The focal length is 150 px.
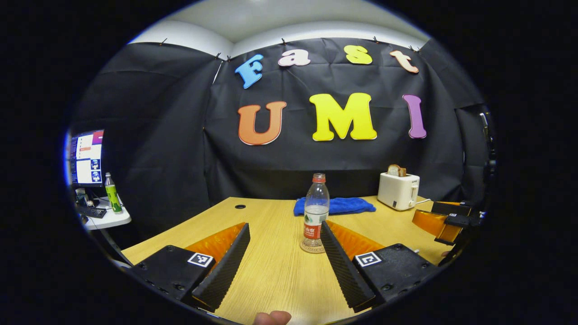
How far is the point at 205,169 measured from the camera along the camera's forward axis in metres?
0.78

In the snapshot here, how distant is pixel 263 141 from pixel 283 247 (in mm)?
592

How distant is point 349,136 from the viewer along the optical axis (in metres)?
0.69

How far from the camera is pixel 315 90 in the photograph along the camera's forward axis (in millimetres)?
705

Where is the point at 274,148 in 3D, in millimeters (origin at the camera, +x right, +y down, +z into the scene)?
(-72, -104, 741)

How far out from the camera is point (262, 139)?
749mm

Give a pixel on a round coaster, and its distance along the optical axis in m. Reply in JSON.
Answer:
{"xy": [311, 249], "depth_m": 0.291}

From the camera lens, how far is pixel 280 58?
0.73m

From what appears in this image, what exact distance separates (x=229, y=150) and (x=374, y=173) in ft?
2.68

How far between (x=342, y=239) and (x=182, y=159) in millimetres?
848

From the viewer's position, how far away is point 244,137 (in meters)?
0.76

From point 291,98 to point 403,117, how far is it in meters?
0.70

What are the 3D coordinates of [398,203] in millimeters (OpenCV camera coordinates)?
(426, 164, 420)

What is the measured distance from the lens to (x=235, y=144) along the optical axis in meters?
0.76

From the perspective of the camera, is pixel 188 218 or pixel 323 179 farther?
pixel 188 218

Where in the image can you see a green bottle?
(111, 198)

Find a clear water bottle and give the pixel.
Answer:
[315, 207]

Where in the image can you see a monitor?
(86,158)

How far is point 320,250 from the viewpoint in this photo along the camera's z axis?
0.28m

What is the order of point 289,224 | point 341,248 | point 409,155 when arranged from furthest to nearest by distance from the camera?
point 409,155
point 289,224
point 341,248

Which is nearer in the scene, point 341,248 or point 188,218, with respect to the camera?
point 341,248
